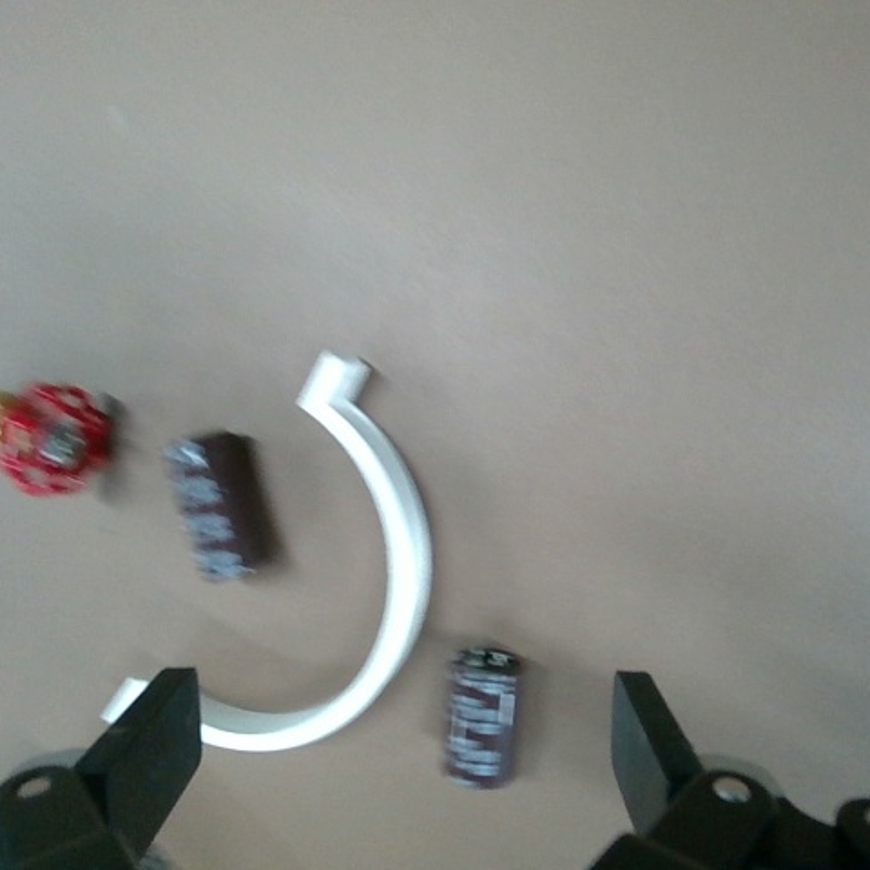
Tell me the horizontal and vertical moves to align the end effector with the dark capacitor. Don't use digits.
right by two centimetres and down by five centimetres
Ignoring left-right and up-down, how far ahead of the fingers along the gripper's pointing direction is the white curved strip? Don't use digits.
eleven centimetres
Do we move right or left to line up with the white curved strip?
left
